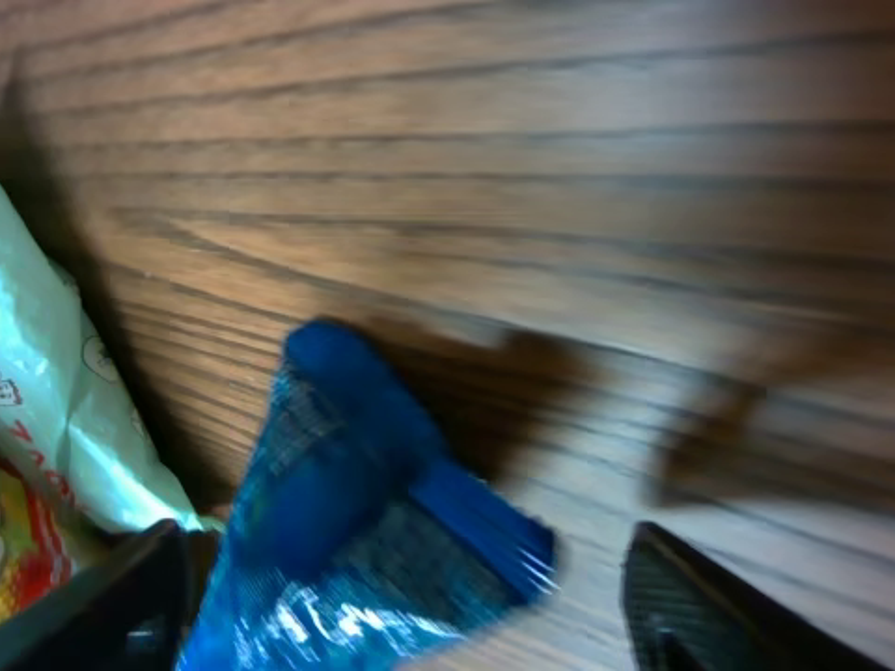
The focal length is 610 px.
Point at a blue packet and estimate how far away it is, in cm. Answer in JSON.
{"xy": [381, 558], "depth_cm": 9.3}
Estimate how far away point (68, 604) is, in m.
0.066
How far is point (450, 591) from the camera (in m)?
0.089
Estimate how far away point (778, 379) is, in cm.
8.4
